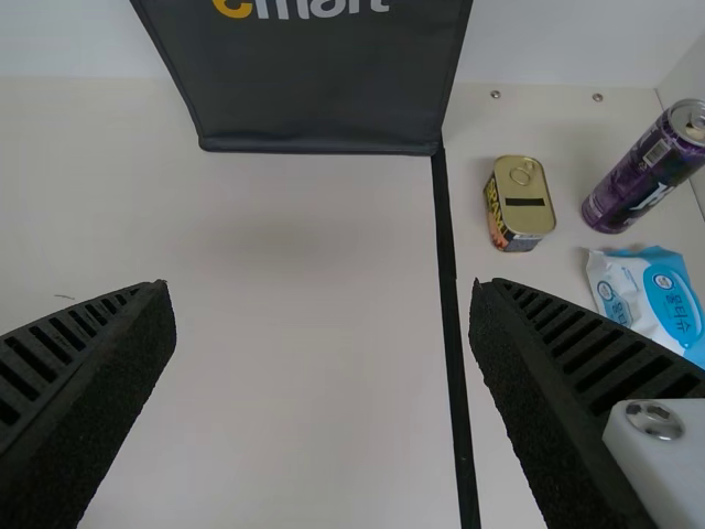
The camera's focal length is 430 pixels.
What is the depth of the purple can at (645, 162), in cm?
40.1
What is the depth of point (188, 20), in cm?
38.8
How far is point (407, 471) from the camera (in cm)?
39.2
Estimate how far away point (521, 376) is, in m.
0.084
